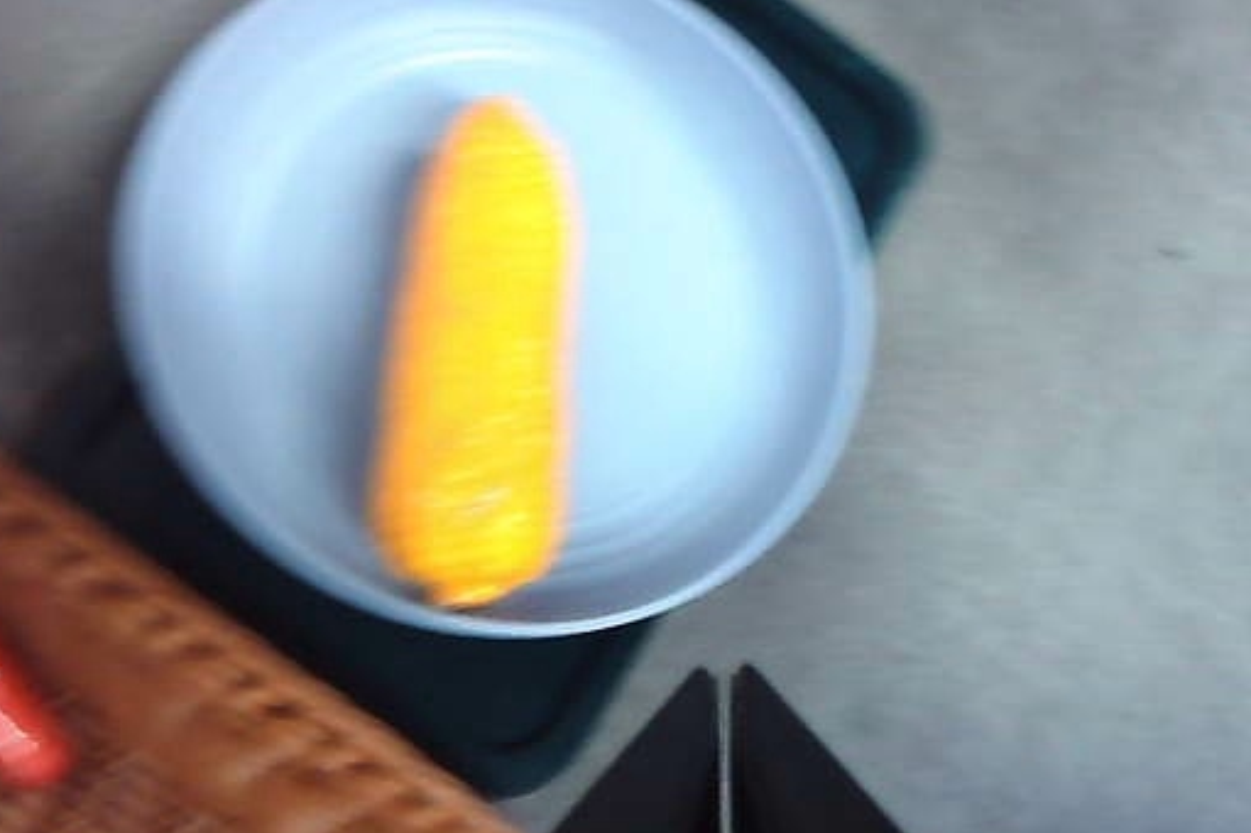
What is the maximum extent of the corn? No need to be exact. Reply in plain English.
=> It measures roughly 0.14 m.
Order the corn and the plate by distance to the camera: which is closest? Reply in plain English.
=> The corn, by the look of it.
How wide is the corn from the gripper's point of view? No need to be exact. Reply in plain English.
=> Around 0.05 m across.
